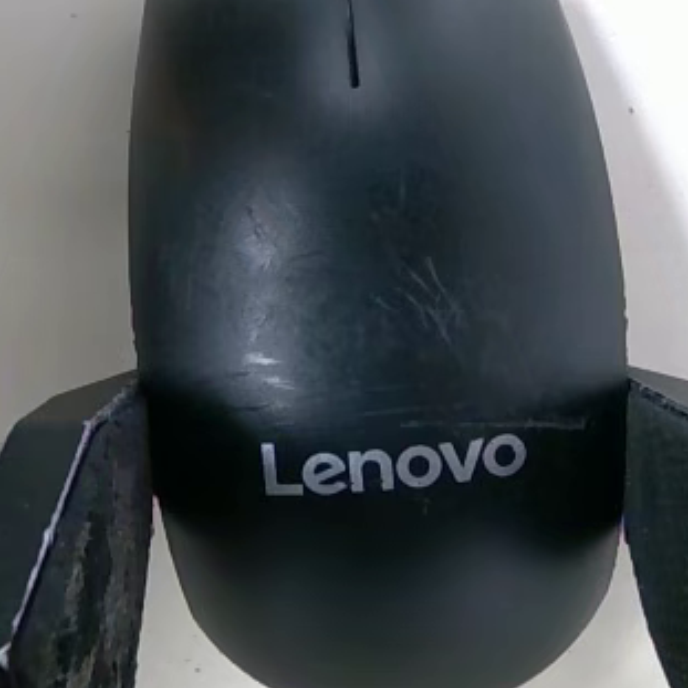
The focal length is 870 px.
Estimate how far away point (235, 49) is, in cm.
9.7
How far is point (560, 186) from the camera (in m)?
0.093
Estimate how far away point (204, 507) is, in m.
0.089
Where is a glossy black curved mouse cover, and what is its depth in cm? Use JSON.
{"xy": [379, 277], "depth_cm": 8.6}
